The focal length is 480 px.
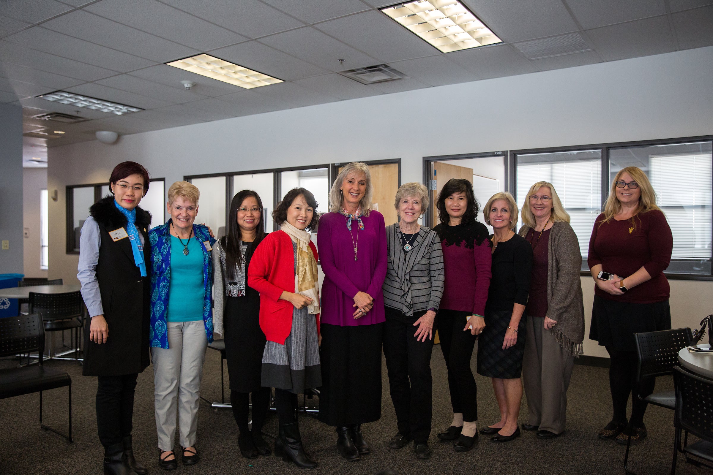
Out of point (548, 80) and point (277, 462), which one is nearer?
point (277, 462)

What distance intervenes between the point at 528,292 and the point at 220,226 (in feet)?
20.1

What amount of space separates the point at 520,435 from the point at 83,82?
5.85 m

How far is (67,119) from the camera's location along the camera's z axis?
754cm

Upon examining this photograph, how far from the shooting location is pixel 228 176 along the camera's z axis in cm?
760

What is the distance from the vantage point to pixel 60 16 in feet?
12.6

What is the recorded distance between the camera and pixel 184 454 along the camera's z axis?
2699 millimetres

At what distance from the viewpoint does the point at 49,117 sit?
7352mm

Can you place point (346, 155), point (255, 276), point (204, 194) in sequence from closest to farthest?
point (255, 276), point (346, 155), point (204, 194)

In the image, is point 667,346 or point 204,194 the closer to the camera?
point 667,346

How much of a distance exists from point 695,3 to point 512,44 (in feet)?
4.50

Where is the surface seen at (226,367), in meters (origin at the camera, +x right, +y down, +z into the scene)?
(-1.35, 1.36, 5.00)

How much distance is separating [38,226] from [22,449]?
41.4 feet

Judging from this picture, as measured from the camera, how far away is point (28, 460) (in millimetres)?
2781

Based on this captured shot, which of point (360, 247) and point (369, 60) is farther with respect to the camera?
point (369, 60)

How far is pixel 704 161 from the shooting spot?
14.8ft

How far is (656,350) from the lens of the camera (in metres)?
2.54

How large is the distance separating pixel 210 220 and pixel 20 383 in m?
5.47

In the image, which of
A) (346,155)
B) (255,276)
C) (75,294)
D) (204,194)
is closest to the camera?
(255,276)

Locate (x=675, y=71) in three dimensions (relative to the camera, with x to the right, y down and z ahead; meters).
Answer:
(3.00, -1.56, 4.51)

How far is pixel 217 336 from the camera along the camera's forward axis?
4.62m

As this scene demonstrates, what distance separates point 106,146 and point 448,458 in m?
8.70

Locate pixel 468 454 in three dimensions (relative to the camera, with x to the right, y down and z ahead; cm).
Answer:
(66, 127, 281)
